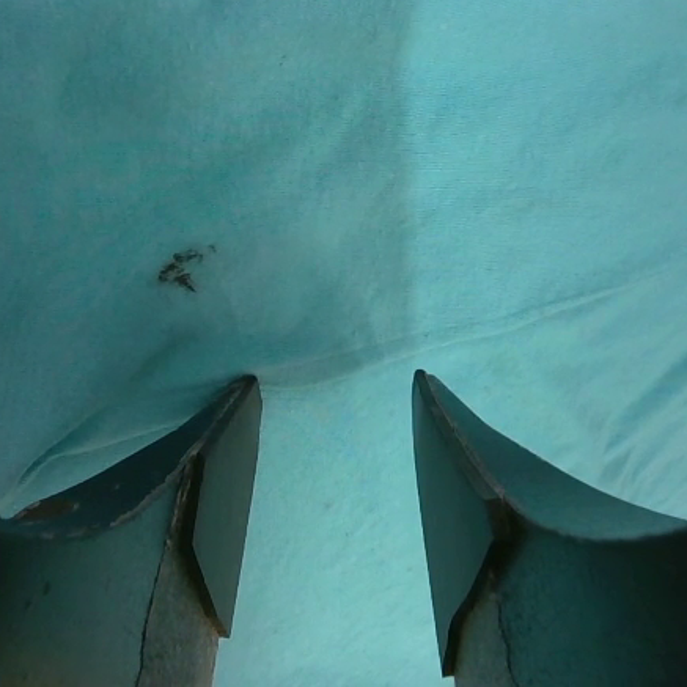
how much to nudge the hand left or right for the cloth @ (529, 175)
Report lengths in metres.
0.053m right, more or less.

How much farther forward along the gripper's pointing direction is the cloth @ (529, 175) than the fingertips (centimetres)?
About 5.3cm.

